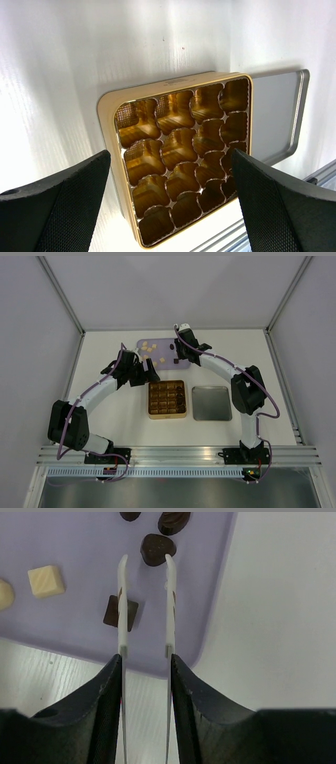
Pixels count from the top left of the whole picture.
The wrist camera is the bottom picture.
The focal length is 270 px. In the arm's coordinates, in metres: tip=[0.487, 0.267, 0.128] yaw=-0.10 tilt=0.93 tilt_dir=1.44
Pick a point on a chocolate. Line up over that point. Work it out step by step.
Chocolate: at (46, 581)
Spot straight below the gripper: (142, 651)
Gap right in the picture ≈ -0.088 m
Gap up in the picture ≈ 0.066 m
Picture right, in the arm's axes = (cos(yaw), sin(yaw)) = (cos(-0.10), sin(-0.10)) = (0.995, -0.100)
Picture up, in the arm's axes = (-sin(yaw), cos(yaw)) = (0.100, 0.995)
Move = gap right × picture right + gap up × picture up = -0.088 × (0.995, -0.100) + 0.066 × (0.100, 0.995) = (-0.081, 0.074) m
New position = tip + move = (0.487, 0.267) + (-0.081, 0.074) = (0.406, 0.341) m
Distance to move = √((-0.081)² + 0.074²) = 0.110 m
Lined up before the move (within 0.02 m)? 0.110 ≥ 0.02, so no
